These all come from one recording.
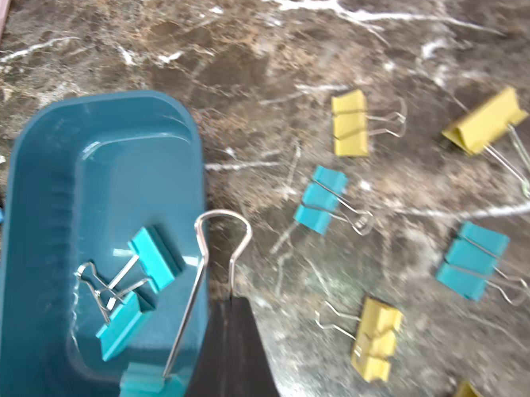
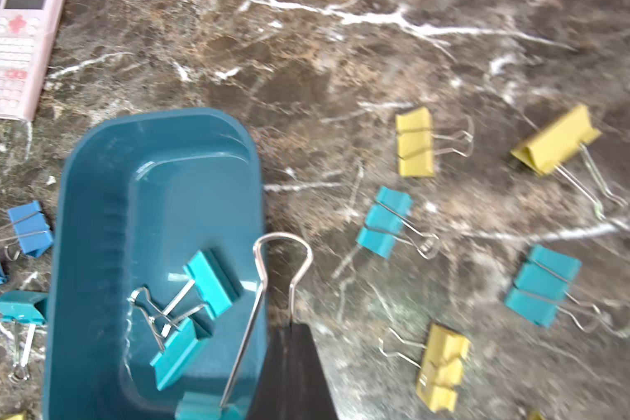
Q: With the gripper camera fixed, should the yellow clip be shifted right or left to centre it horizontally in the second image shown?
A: left
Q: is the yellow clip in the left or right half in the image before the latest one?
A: right
